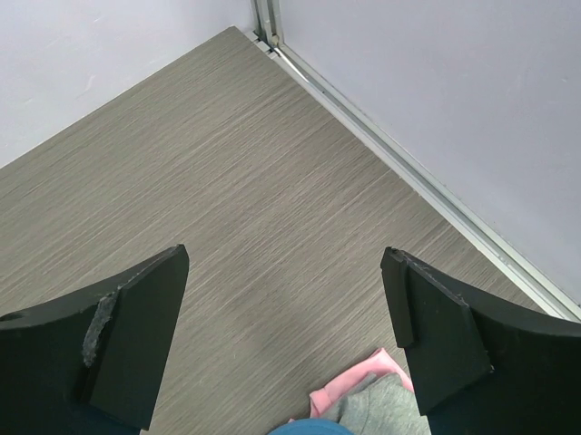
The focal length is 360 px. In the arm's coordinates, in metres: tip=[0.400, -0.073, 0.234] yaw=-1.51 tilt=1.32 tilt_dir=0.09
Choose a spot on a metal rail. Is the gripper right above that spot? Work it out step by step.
Metal rail: pixel (418, 181)
Going straight down, the gripper lands at: (314, 330)
Error right in the picture ≈ 0.121 m
Error up in the picture ≈ 0.161 m
Picture right, in the arm's axes = (cos(yaw), sin(yaw)) = (cos(-1.51), sin(-1.51)) = (0.061, -0.998)
Picture up, in the arm's axes = (-sin(yaw), cos(yaw)) = (0.998, 0.061)
Move = error right × picture right + error up × picture up = 0.121 × (0.061, -0.998) + 0.161 × (0.998, 0.061) = (0.168, -0.111) m
New position = tip + move = (0.400, -0.073) + (0.168, -0.111) = (0.568, -0.184) m
Length of the move = √(0.168² + (-0.111)²) = 0.201 m
Lined up (within 0.02 m)? 0.201 ≥ 0.02, so no
